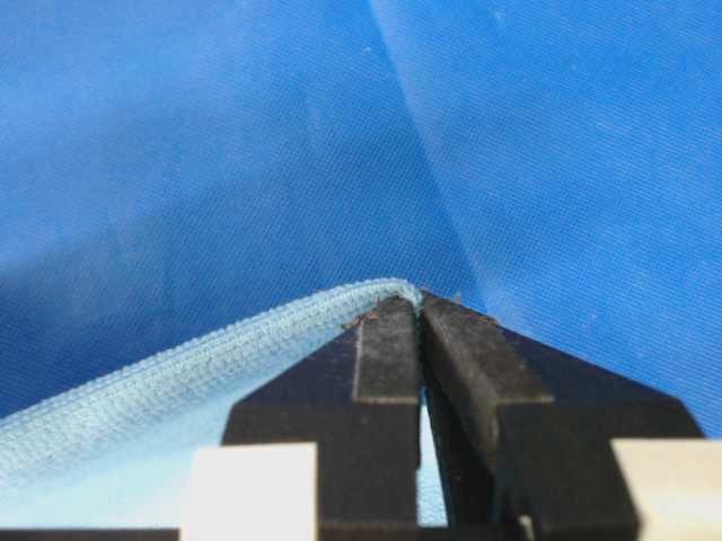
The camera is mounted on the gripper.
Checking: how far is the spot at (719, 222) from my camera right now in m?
0.223 meters
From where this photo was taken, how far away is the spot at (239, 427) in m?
0.083 meters
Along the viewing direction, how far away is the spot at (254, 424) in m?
0.084 meters
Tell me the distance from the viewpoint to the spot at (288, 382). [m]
0.096 meters
